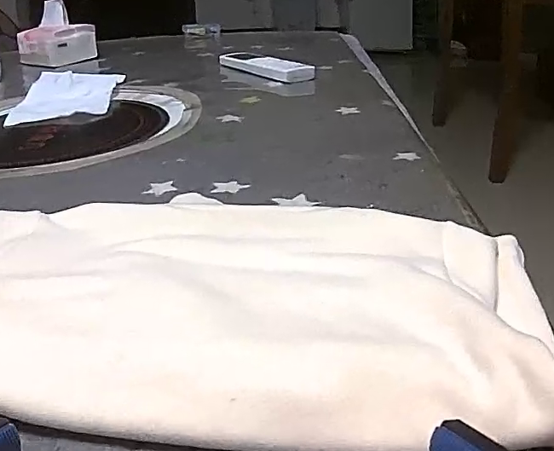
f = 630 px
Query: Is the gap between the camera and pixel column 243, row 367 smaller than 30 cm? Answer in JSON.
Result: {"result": true}
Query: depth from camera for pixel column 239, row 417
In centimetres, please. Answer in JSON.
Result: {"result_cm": 20.4}
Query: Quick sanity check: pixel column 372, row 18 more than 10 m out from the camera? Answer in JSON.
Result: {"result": false}
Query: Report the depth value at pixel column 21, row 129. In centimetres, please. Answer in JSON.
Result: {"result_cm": 61.2}
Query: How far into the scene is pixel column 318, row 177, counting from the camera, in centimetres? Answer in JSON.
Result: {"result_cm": 44.6}
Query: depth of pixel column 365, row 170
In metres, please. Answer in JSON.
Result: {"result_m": 0.458}
